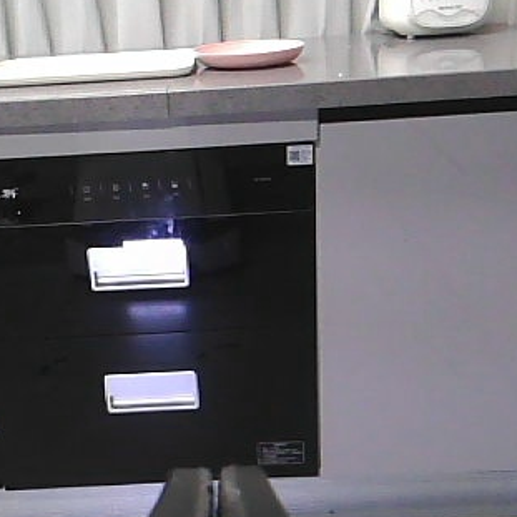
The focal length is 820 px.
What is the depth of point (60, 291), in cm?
138.0
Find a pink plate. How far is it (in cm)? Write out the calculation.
Pixel: (245, 54)
Edges: (196, 54), (300, 54)
Size in the image = 300 - 196 = 104 px
Physical size: about 17.5 cm
Distance from the camera = focal length * physical size / size in the image = 820 * 17.5 / 104 = 138.0 cm
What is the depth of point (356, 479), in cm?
153.7
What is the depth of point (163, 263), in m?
1.355
